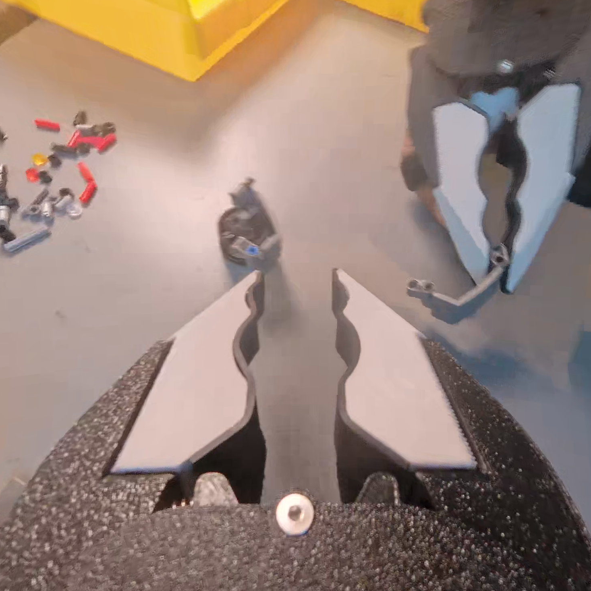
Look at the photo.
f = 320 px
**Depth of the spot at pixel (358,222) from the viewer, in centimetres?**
About 23.2 centimetres.

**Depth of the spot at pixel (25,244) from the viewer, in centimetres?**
About 19.9 centimetres.

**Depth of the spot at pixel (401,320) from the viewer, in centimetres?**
About 10.2 centimetres.

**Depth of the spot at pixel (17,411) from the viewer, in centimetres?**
About 15.7 centimetres.

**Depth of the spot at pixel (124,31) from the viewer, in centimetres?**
About 27.0 centimetres.

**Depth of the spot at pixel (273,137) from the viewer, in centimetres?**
About 26.4 centimetres.

